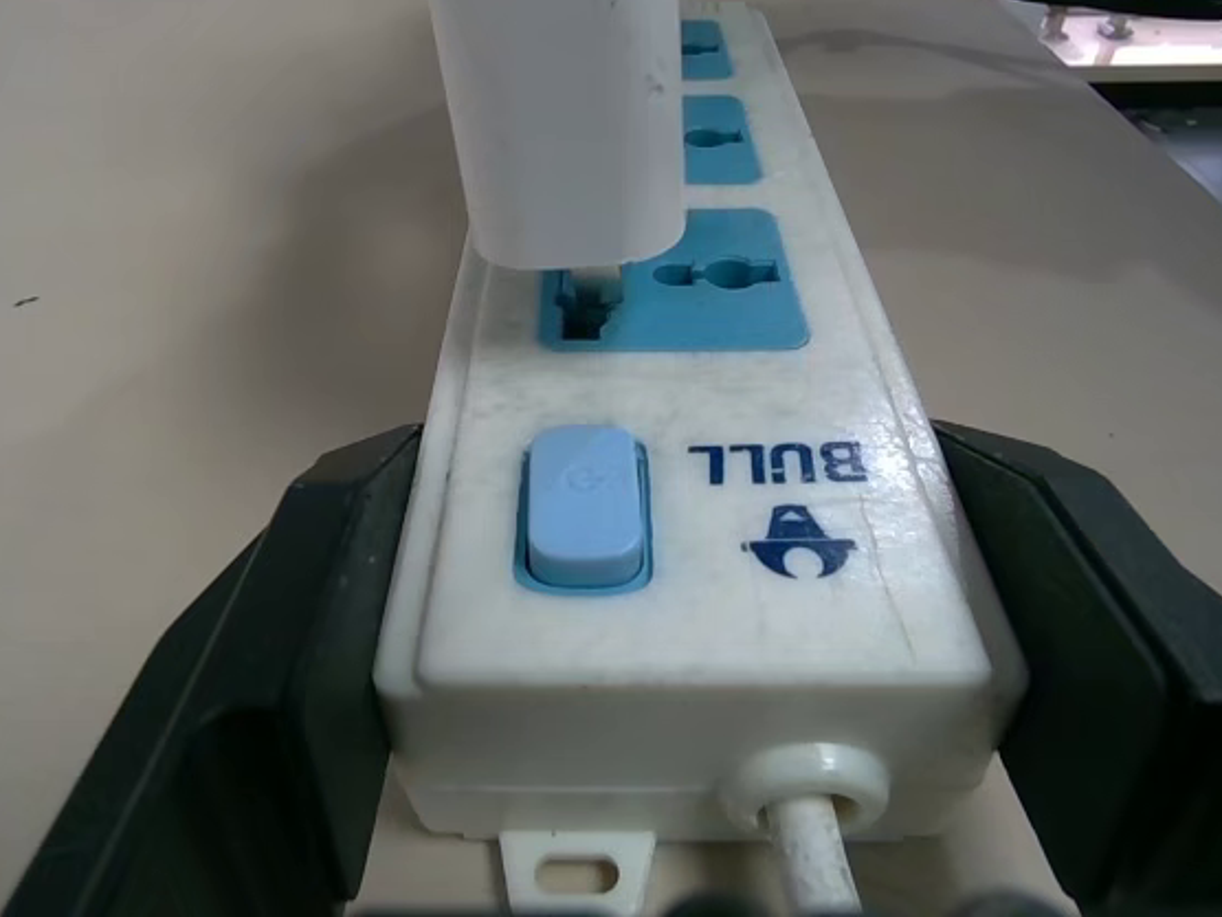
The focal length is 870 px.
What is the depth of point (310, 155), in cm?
20.6
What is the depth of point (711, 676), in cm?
7.2
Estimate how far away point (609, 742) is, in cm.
7.8
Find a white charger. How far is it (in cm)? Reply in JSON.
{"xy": [550, 62], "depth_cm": 7.5}
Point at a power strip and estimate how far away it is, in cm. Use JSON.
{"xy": [719, 524], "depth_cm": 8.4}
